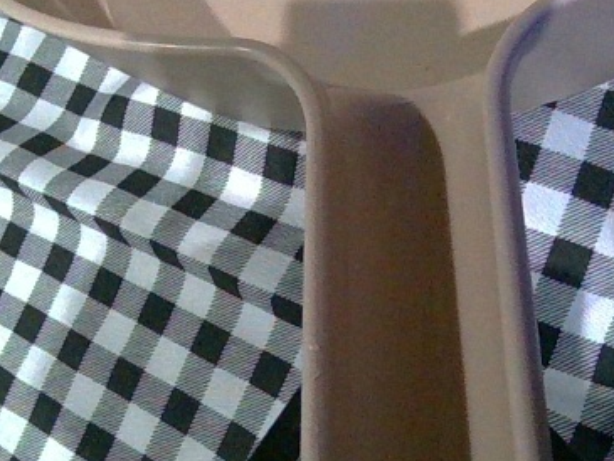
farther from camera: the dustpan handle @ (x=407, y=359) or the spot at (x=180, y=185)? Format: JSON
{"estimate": "spot at (x=180, y=185)"}

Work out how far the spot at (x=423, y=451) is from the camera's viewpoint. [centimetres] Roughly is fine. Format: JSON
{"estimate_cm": 9}

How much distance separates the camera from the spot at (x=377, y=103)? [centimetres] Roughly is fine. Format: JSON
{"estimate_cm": 11}

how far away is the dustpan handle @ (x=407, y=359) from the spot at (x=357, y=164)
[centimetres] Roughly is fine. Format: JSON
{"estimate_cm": 3}

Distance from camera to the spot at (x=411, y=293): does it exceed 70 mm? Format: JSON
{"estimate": true}

